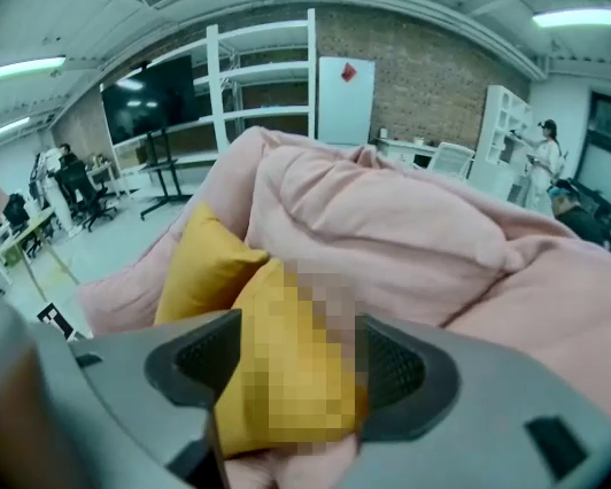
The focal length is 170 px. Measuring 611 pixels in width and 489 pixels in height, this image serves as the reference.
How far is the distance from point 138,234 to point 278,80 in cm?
241.8

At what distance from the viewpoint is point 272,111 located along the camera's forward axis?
4.507 feet

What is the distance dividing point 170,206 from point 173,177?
1.294ft

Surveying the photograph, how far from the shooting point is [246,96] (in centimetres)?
173.0

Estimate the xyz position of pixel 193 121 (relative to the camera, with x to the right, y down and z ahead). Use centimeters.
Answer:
(-114.0, -126.3, 136.4)

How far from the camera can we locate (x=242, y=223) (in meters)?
0.34

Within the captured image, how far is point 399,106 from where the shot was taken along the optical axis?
1720 millimetres

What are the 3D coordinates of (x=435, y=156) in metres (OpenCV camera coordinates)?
(1.247, -0.821, 1.345)

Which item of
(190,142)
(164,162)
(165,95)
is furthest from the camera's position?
(190,142)

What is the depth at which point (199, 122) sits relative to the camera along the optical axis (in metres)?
1.41

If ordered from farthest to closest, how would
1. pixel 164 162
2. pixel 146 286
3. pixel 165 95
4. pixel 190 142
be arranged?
1. pixel 190 142
2. pixel 164 162
3. pixel 165 95
4. pixel 146 286

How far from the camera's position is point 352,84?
120.8 cm

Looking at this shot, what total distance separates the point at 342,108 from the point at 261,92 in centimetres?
113.5

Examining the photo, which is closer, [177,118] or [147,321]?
[147,321]

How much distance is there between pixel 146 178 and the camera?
8.111 ft

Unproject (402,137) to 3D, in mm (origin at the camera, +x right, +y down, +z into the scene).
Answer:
(1313, -1424, 1957)

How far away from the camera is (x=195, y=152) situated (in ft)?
6.74

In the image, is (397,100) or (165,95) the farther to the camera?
(397,100)

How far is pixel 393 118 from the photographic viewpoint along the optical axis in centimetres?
183.0

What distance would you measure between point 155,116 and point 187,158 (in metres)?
0.61

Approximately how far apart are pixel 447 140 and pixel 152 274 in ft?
10.58

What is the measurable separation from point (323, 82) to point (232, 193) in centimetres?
164.2

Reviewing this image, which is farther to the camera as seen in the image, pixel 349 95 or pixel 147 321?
pixel 349 95
